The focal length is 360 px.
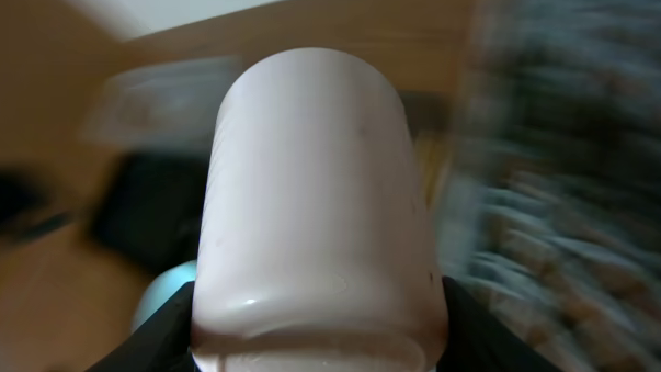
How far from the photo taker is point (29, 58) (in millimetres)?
783

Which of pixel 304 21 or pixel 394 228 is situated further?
pixel 304 21

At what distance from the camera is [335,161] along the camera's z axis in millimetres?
86

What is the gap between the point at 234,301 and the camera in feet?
0.234

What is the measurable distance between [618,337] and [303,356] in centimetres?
28.9

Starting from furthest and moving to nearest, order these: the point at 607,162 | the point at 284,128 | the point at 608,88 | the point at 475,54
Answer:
the point at 475,54
the point at 608,88
the point at 607,162
the point at 284,128

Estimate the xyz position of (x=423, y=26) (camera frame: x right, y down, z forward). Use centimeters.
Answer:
(12.4, -21.1, 46.8)

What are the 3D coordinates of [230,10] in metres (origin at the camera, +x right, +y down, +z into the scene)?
(-0.210, -0.370, 0.737)

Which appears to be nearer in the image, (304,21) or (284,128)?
(284,128)

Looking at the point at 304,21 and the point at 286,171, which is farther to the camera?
the point at 304,21

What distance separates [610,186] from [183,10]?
2.774ft

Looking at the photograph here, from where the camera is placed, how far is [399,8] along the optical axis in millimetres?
502

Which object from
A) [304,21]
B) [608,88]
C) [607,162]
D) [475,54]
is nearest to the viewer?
[607,162]

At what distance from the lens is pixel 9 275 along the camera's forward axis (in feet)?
2.549

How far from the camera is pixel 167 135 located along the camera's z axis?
2.188ft

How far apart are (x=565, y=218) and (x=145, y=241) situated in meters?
0.574

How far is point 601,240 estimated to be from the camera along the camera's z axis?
0.910 feet

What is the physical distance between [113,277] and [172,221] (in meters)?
0.151

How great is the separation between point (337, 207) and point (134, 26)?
1067mm

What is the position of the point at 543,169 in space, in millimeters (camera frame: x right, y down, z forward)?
(189, -15, 316)

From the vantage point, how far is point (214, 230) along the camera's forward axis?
0.280 ft

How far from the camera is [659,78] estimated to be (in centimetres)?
29.8

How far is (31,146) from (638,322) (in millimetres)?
1083
